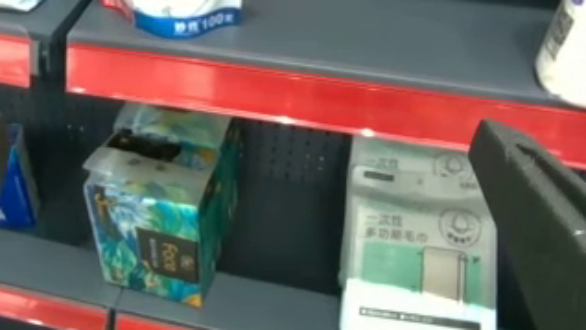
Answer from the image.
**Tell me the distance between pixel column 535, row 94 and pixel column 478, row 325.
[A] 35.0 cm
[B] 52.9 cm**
A

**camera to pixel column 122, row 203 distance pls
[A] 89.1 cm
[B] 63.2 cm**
B

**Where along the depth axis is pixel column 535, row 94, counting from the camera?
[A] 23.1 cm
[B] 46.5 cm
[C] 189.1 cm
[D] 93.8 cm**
B

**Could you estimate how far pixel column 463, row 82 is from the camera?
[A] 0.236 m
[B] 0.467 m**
B

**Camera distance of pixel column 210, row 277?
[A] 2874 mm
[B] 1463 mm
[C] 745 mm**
C

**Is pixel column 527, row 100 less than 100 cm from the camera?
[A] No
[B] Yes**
B

